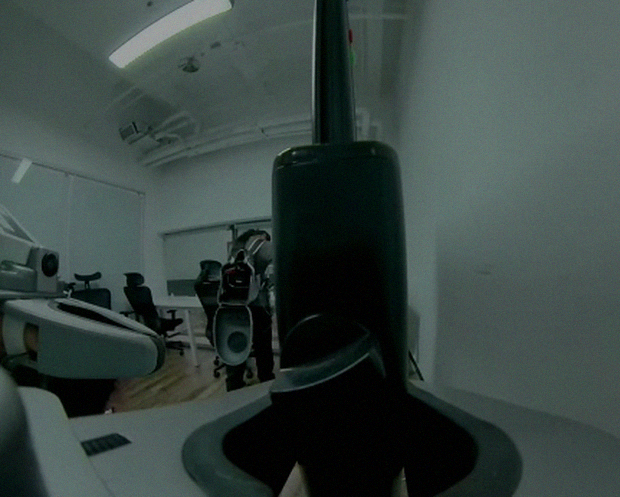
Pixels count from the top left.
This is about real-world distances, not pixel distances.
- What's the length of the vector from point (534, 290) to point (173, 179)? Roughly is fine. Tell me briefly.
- Around 4.2 m, point to point.
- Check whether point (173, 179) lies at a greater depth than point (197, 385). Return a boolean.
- True
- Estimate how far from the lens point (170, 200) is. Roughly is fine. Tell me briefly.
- Approximately 3.3 m.
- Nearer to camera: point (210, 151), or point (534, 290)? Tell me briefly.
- That would be point (534, 290).
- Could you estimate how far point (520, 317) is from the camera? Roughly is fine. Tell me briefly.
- 0.5 m from the camera.
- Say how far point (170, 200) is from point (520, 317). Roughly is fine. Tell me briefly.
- About 4.2 m.
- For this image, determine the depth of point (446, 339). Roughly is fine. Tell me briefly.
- Estimated at 1.1 m.
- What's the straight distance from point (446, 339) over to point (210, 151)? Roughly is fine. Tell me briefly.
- Looks like 3.7 m.
